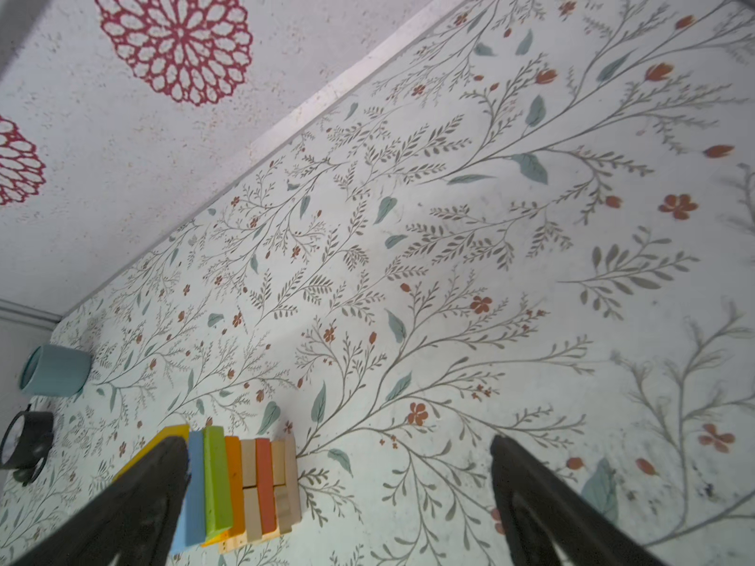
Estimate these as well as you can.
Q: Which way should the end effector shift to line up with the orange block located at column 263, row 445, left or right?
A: left
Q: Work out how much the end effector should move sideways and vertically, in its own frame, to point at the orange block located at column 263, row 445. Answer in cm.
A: 6.0 cm left, 14.1 cm down
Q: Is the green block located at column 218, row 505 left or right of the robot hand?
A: left
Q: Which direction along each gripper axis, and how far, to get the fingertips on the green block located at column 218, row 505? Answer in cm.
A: 7.5 cm left, 12.5 cm down, 5.7 cm forward
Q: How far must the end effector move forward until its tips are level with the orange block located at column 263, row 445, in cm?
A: 10.9 cm
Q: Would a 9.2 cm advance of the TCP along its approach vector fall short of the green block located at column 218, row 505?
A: no
